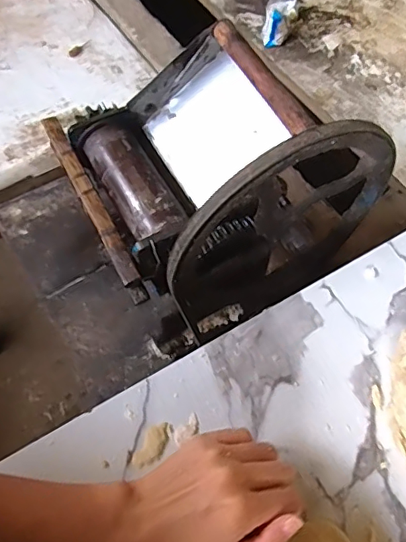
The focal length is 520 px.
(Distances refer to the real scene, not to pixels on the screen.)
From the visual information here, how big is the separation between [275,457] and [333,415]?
9.0cm

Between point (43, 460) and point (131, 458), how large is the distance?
0.07 m

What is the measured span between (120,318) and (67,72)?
0.52m

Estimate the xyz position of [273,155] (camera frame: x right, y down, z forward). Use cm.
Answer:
(5.5, -9.1, 39.8)

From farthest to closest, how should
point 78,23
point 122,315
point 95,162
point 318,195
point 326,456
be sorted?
point 78,23 > point 122,315 > point 95,162 > point 318,195 > point 326,456

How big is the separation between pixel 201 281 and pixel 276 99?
0.632 ft

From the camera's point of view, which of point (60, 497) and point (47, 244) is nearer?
point (60, 497)

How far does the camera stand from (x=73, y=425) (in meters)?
0.42

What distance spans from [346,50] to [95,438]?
0.88 meters

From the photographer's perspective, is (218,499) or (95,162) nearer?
(218,499)

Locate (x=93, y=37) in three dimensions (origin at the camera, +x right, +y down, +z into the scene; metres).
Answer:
(-0.217, -0.464, 1.001)

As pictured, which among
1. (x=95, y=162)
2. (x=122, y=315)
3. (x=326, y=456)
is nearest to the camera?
(x=326, y=456)

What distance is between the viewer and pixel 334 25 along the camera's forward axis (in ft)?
3.32

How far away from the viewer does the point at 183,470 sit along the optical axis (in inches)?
13.74

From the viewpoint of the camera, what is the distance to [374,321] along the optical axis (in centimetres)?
47.1

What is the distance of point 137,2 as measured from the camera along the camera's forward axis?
1.04 metres

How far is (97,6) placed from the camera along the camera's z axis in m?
1.07

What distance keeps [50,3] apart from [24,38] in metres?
0.13

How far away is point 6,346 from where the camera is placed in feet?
4.34

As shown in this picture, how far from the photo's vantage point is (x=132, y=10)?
3.399 ft

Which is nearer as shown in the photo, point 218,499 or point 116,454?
point 218,499

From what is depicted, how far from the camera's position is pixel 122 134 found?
0.56m

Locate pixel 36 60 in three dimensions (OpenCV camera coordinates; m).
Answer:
(-0.316, -0.400, 0.968)
